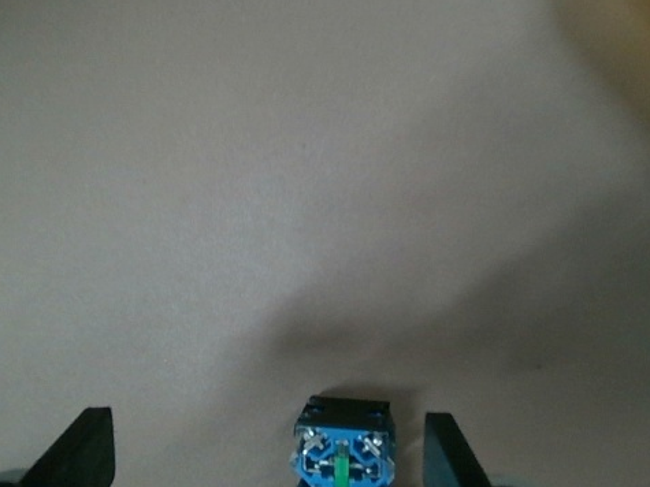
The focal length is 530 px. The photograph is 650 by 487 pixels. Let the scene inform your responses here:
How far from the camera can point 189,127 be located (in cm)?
21.5

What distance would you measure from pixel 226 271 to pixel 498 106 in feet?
0.406

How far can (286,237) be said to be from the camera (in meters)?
0.213

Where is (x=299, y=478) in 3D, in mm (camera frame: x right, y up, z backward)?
(-11, -97, -221)

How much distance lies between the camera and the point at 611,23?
7.26 inches

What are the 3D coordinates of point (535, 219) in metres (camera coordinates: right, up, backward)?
(0.078, 0.009, -0.197)

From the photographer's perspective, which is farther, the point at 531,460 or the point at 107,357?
the point at 107,357

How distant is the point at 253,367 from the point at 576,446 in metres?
0.127

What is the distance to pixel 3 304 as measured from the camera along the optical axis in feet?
0.774

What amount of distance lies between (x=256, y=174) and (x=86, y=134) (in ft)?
0.256

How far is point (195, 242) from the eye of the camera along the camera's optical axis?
8.62 inches

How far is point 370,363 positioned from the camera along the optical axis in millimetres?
212

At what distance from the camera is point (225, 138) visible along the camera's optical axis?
0.213 metres

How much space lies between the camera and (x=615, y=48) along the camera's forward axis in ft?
0.608

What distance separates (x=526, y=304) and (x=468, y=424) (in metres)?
0.052

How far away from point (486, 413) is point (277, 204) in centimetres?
11.5

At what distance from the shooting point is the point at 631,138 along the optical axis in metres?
0.188

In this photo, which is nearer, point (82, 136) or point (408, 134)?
point (408, 134)

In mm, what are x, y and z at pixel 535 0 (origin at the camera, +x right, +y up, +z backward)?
(76, 87, -189)

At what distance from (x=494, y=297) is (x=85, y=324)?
172 mm

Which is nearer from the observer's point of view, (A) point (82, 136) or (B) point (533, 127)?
(B) point (533, 127)
